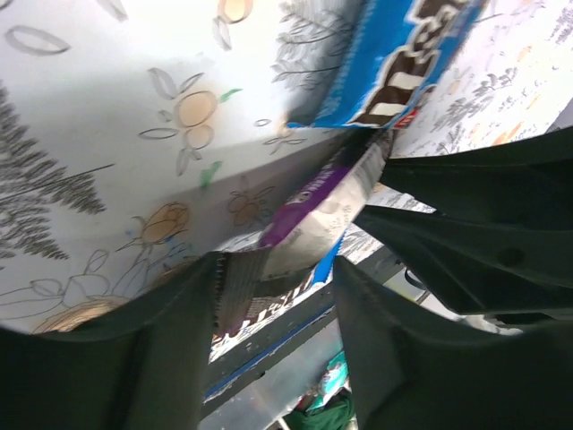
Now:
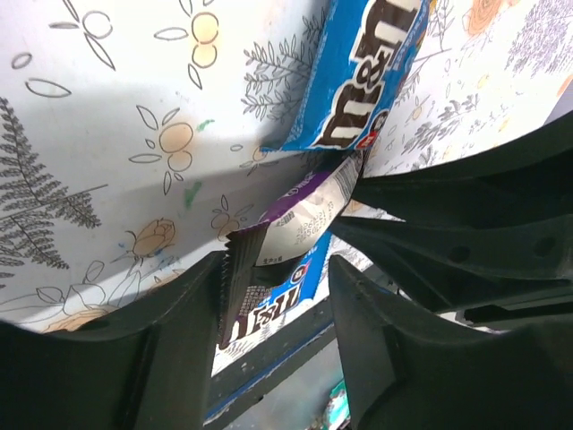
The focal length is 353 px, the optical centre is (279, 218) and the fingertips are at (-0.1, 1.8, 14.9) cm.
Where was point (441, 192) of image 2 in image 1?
[483, 179]
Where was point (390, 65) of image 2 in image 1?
[450, 31]
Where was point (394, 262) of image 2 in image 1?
[422, 257]
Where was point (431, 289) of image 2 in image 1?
[464, 290]
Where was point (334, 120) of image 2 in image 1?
[379, 94]
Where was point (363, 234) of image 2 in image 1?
[390, 226]
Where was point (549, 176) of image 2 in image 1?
out of view
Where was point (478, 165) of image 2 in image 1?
[532, 150]
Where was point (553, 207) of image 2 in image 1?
out of view
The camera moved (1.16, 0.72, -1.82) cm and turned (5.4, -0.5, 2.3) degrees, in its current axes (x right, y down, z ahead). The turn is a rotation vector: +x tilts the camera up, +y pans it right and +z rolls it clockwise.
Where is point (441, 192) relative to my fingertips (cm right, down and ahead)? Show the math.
Match in image 1: (483, 179)
Lens distortion: small
With the camera's turn undone = (483, 179) rotated by (-5.4, 0.5, -2.3) degrees = (485, 204)
Shift in x = 485 - 441 = 44 px
Pixels from centre = 485 - 279 = 206 px
Depth = (focal length * move right - pixels from centre * move ahead) / shift = (353 * 1.16 - 206 * (-1.82)) / 44 = (409.48 - (-374.92)) / 44 = 784.4 / 44 = 17.8 cm
Right of the camera = (x - centre x) * depth / focal length = (441 - 279) * 17.8 / 353 = 8.2 cm
Down from the camera = (y - centre y) * depth / focal length = (192 - 218) * 17.8 / 353 = -1.3 cm
Offset = (right, down, depth) - fingertips = (8.2, -1.3, 17.8) - (-0.1, 1.8, 14.9) = (8.3, -3.1, 2.9) cm
If I closed now, would that point be between the fingertips? no
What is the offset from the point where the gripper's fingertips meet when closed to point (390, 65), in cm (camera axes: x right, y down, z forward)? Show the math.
Match in image 1: (450, 31)
Lens distortion: small
With the camera's turn undone = (450, 31) rotated by (-5.4, 0.5, -2.3) degrees = (439, 65)
Shift in x = 439 - 390 = 49 px
Pixels from centre = 439 - 279 = 160 px
Depth = (focal length * move right - pixels from centre * move ahead) / shift = (353 * 1.16 - 160 * (-1.82)) / 49 = (409.48 - (-291.2)) / 49 = 700.68 / 49 = 14.3 cm
Right of the camera = (x - centre x) * depth / focal length = (390 - 279) * 14.3 / 353 = 4.5 cm
Down from the camera = (y - centre y) * depth / focal length = (65 - 218) * 14.3 / 353 = -6.2 cm
Offset = (right, down, depth) - fingertips = (4.5, -6.2, 14.3) - (-0.1, 1.8, 14.9) = (4.6, -8.0, -0.6) cm
If I closed now, would that point be between the fingertips? no
